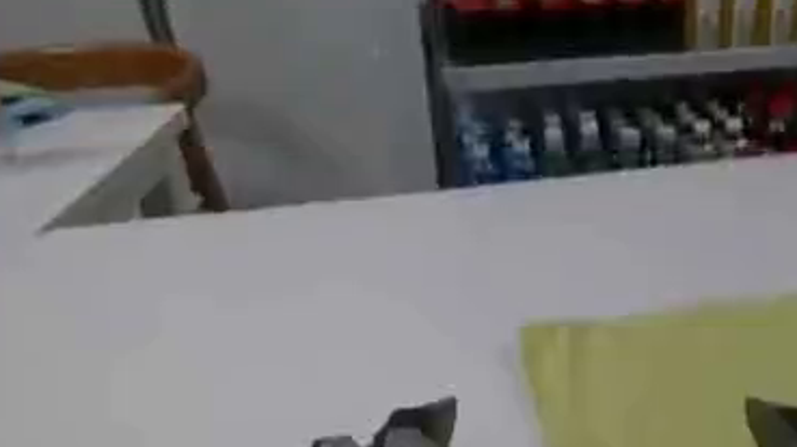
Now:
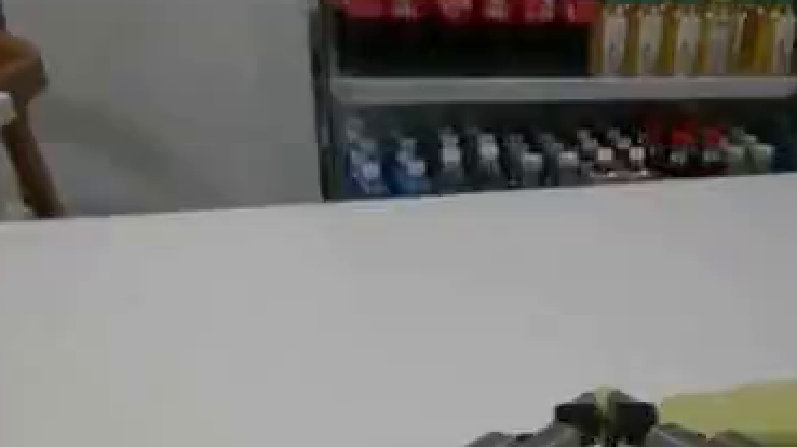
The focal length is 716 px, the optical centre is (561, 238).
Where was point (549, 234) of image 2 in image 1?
[621, 211]
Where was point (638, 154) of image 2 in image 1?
[735, 125]
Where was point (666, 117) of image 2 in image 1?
[766, 86]
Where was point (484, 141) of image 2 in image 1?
[585, 119]
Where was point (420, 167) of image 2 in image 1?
[525, 145]
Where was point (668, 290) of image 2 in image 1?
[719, 259]
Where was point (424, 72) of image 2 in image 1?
[526, 58]
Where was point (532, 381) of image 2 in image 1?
hidden
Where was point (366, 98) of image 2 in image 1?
[475, 85]
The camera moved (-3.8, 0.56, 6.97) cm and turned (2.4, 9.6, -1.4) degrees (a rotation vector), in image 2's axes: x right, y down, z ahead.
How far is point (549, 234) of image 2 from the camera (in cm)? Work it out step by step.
In image 1: (621, 211)
Lens distortion: small
With the camera's turn undone = (621, 211) rotated by (-2.4, -9.6, 1.4) degrees = (501, 241)
Parallax in x = 501 - 549 = -48 px
Pixels from centre = 501 - 561 = -60 px
Depth = (focal length * move right - pixels from centre * move ahead) / parallax = (716 * (-3.8) - (-60) * 6.97) / (-48) = (-2720.8 - (-418.2)) / (-48) = -2302.6 / (-48) = 48.0 cm
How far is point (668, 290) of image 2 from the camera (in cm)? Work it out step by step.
In image 1: (719, 259)
Lens distortion: small
With the camera's turn undone = (719, 259) rotated by (-2.4, -9.6, 1.4) degrees = (596, 291)
Parallax in x = 596 - 668 = -72 px
Pixels from centre = 596 - 561 = 35 px
Depth = (focal length * move right - pixels from centre * move ahead) / parallax = (716 * (-3.8) - 35 * 6.97) / (-72) = (-2720.8 - 243.95) / (-72) = -2964.75 / (-72) = 41.2 cm
